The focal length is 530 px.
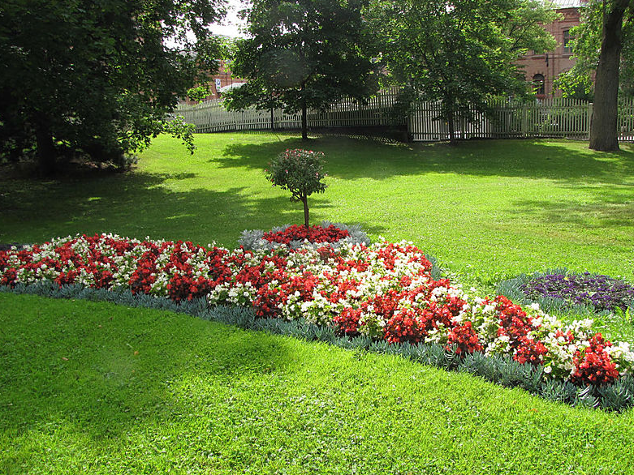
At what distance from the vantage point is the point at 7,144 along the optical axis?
54.8 ft

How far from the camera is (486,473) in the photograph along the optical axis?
287cm

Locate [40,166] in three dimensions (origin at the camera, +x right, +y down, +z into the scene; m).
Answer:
(-8.71, -2.23, 16.97)

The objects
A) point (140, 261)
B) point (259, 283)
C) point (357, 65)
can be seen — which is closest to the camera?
point (259, 283)

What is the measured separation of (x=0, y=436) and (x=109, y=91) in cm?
1036

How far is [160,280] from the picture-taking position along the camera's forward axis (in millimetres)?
5975

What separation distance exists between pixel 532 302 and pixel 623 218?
15.7 ft

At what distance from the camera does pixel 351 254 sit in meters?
6.81

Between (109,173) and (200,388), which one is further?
(109,173)

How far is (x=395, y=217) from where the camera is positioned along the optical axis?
10.1m

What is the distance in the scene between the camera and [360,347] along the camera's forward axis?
14.6ft

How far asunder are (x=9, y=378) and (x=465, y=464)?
3460 millimetres

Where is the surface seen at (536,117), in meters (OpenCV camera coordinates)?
(9.51, -5.22, 22.88)

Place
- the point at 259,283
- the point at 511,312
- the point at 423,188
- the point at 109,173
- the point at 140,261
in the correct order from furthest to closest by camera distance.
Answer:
the point at 109,173 → the point at 423,188 → the point at 140,261 → the point at 259,283 → the point at 511,312

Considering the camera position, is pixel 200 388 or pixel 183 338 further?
pixel 183 338

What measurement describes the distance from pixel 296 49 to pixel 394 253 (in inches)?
643

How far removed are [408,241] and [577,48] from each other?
1959 cm

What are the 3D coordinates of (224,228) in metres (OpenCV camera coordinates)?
(-1.71, -0.17, 9.88)

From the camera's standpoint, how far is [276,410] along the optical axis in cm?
353

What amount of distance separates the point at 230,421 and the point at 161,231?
277 inches

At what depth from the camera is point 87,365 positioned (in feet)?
14.1

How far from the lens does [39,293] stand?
6.35 metres

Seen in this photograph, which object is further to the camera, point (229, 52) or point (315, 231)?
point (229, 52)
